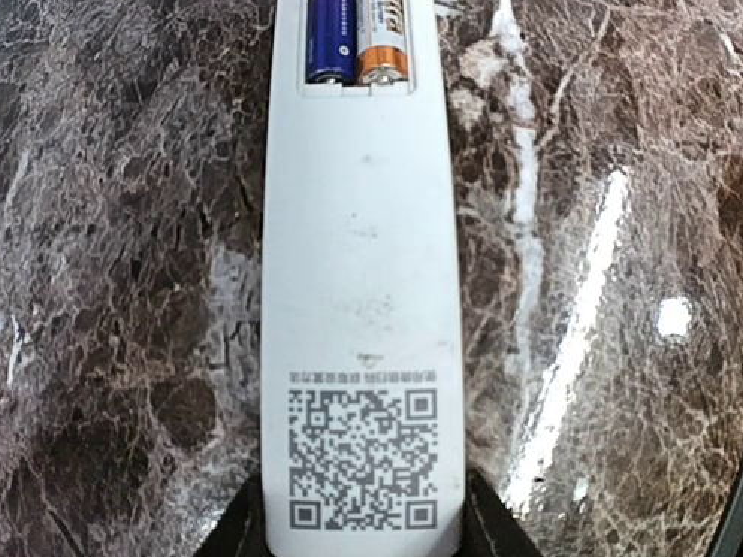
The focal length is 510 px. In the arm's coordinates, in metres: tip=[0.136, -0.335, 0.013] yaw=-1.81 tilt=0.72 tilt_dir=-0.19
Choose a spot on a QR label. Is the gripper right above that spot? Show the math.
QR label: at (361, 442)
Spot straight below the gripper: (366, 496)
Offset right in the image ≈ 0.000 m
Offset up in the image ≈ 0.012 m
Image right, in the arm's axes = (cos(yaw), sin(yaw)) = (cos(-1.81), sin(-1.81)) = (-0.237, -0.972)
Image up, in the arm's axes = (-sin(yaw), cos(yaw)) = (0.972, -0.237)
Move = offset right × image right + offset up × image up = 0.000 × (-0.237, -0.972) + 0.012 × (0.972, -0.237) = (0.012, -0.003) m
Target = tip + move = (0.136, -0.335) + (0.012, -0.003) = (0.148, -0.338) m
Length of the move = √(0.012² + (-0.003)²) = 0.012 m
Lined up (within 0.02 m)? 0.012 < 0.02, so yes
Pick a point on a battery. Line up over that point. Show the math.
Battery: at (381, 21)
Spot straight below the gripper: (366, 496)
Offset right in the image ≈ 0.007 m
Offset up in the image ≈ 0.095 m
Image right, in the arm's axes = (cos(yaw), sin(yaw)) = (cos(-1.81), sin(-1.81)) = (-0.237, -0.972)
Image up, in the arm's axes = (-sin(yaw), cos(yaw)) = (0.972, -0.237)
Move = offset right × image right + offset up × image up = 0.007 × (-0.237, -0.972) + 0.095 × (0.972, -0.237) = (0.091, -0.029) m
Target = tip + move = (0.136, -0.335) + (0.091, -0.029) = (0.227, -0.364) m
Length of the move = √(0.091² + (-0.029)²) = 0.096 m
Lined up before moving (within 0.02 m)? 0.096 ≥ 0.02, so no
